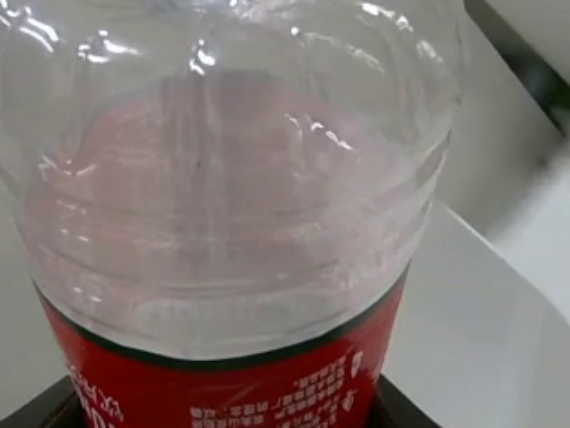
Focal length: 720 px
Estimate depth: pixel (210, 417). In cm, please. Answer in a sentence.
From where the picture was taken, pixel (210, 417) is about 9.3 cm away.
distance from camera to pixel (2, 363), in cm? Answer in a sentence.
Measured from the camera, pixel (2, 363) is 65.3 cm away.
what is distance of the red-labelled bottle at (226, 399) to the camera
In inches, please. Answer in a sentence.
The camera sees the red-labelled bottle at (226, 399) at a depth of 3.6 in.
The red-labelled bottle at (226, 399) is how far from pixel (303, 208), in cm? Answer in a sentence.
The real-world distance between pixel (303, 208) and the red-labelled bottle at (226, 399) is approximately 2.8 cm.
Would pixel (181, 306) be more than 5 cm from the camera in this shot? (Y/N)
Y
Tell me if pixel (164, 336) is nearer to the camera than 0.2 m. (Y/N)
Y
